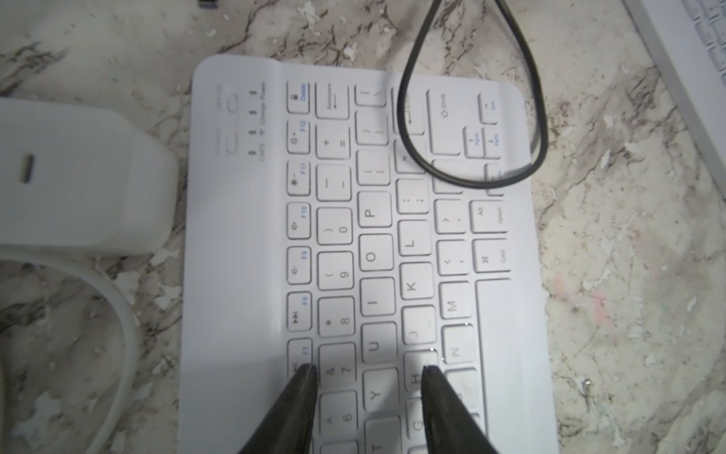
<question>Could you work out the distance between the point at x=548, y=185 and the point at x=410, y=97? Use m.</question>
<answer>0.078</answer>
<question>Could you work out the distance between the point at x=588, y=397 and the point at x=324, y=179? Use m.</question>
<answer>0.151</answer>
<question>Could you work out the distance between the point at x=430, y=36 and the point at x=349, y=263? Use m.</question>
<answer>0.110</answer>
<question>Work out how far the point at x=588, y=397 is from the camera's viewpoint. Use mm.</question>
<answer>117</answer>
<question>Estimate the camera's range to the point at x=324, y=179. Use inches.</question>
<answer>4.1</answer>
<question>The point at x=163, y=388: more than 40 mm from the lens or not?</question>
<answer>Yes.</answer>
